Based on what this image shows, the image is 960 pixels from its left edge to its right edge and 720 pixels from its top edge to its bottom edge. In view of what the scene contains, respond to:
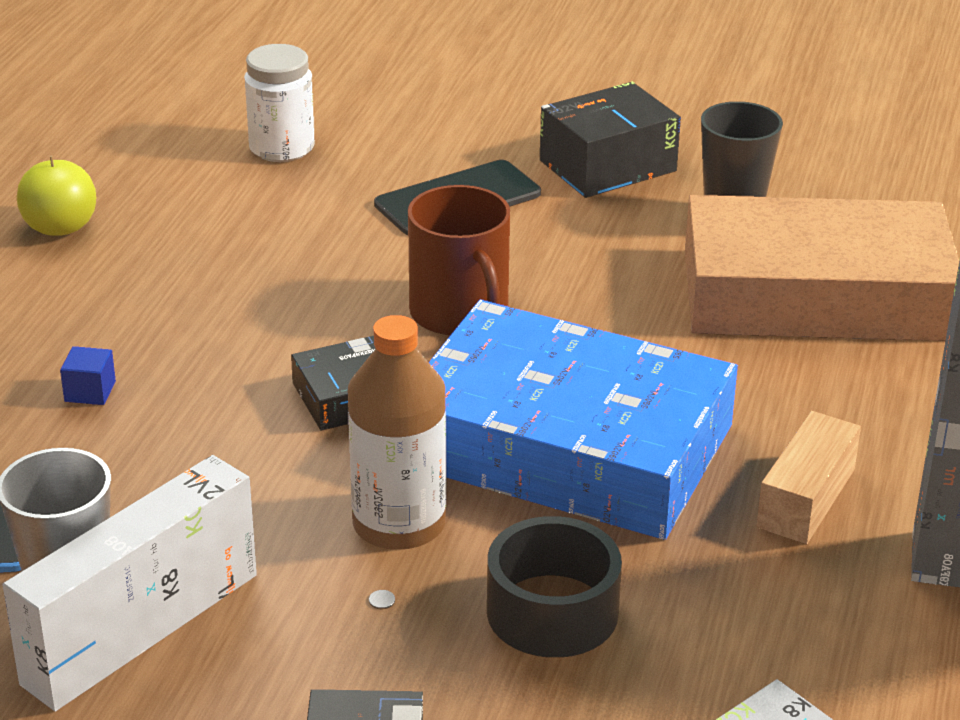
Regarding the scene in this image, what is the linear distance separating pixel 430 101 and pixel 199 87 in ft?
0.770

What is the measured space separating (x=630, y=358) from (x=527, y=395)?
0.308 feet

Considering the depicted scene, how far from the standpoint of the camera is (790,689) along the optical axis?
1312 millimetres

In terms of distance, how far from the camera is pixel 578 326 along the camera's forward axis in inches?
62.30

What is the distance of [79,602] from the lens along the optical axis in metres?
1.291

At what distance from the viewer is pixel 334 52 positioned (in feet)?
6.884

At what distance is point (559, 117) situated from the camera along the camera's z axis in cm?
186.3

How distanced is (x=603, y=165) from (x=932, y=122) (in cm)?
36.3

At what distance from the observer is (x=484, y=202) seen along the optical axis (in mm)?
1687

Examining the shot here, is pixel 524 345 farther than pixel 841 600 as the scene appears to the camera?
Yes

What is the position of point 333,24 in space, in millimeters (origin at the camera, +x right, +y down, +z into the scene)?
(-156, -358, 2152)

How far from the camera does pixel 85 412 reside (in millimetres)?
1583

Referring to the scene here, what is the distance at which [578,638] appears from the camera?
53.35 inches

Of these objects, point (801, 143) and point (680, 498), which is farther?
point (801, 143)

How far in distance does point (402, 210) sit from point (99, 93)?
391 mm

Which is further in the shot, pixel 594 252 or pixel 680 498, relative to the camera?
pixel 594 252

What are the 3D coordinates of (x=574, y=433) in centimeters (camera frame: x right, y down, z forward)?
(6.9, 5.4, 146.9)
